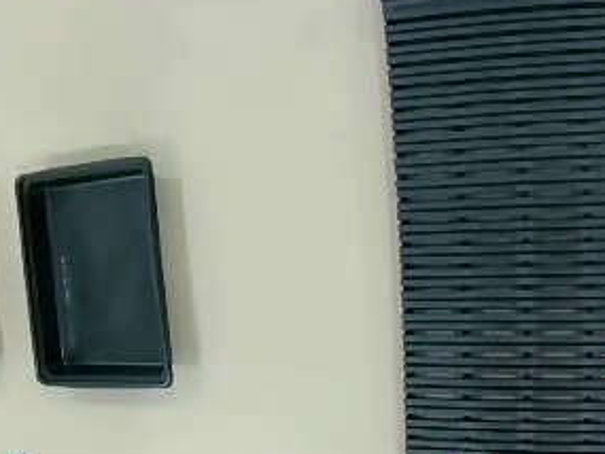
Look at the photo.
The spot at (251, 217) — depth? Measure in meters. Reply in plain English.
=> The spot at (251, 217) is at a depth of 0.599m.
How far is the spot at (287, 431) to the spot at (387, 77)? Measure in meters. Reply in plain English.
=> The Euclidean distance from the spot at (287, 431) to the spot at (387, 77) measures 0.290m.
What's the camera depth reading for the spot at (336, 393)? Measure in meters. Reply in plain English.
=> Along the camera's viewing axis, the spot at (336, 393) is 0.586m out.
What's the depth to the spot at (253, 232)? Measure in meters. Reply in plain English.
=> The camera's distance to the spot at (253, 232) comes out to 0.598m.
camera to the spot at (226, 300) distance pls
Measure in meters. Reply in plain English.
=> The range from the camera to the spot at (226, 300) is 0.609m.
